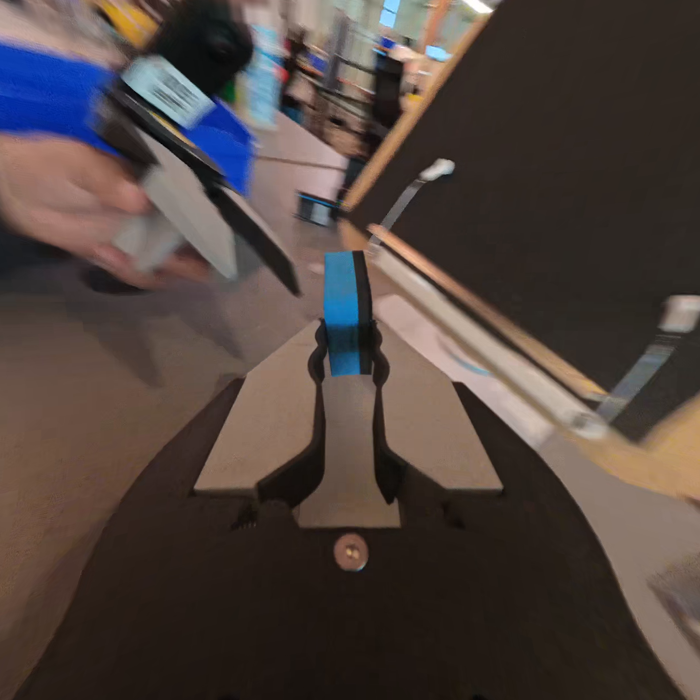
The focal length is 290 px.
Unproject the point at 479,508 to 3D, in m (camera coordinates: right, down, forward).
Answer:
(0.027, 0.032, 0.060)

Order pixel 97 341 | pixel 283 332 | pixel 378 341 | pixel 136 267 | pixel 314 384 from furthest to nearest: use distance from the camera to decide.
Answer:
pixel 283 332 → pixel 97 341 → pixel 136 267 → pixel 378 341 → pixel 314 384

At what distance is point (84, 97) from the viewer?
399mm

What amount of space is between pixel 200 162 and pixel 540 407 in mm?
278

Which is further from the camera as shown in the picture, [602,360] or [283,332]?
[283,332]

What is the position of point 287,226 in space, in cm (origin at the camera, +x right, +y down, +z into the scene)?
(-9.5, -18.7, 44.4)

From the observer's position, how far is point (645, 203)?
184 mm

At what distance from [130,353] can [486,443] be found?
0.251 meters

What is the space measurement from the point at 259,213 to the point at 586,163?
1.298 ft

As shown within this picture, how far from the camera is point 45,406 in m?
0.181

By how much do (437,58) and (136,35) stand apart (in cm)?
586.7

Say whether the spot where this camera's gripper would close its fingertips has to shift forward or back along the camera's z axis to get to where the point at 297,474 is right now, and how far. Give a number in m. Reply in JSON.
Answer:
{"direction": "back", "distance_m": 0.084}

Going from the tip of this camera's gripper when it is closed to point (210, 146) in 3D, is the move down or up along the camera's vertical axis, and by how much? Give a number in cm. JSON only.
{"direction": "up", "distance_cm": 21.8}

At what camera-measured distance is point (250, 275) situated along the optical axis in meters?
0.333

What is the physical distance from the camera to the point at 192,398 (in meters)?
0.213

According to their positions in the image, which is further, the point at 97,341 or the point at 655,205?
the point at 97,341

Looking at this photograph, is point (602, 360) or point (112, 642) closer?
point (112, 642)

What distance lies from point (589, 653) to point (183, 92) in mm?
304

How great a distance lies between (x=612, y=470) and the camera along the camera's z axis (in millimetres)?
184

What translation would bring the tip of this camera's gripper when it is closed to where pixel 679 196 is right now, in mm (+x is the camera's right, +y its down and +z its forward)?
(199, -78, 25)

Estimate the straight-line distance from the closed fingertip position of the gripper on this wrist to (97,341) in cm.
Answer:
20.3

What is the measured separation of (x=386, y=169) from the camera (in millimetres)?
270

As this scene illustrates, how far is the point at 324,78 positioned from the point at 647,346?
6.825ft

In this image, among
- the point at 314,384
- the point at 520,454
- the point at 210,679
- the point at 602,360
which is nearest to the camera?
the point at 210,679

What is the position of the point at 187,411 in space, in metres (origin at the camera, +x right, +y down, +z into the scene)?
(-0.113, 0.043, 0.205)

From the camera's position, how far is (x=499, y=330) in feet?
0.698

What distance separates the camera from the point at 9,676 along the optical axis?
113 millimetres
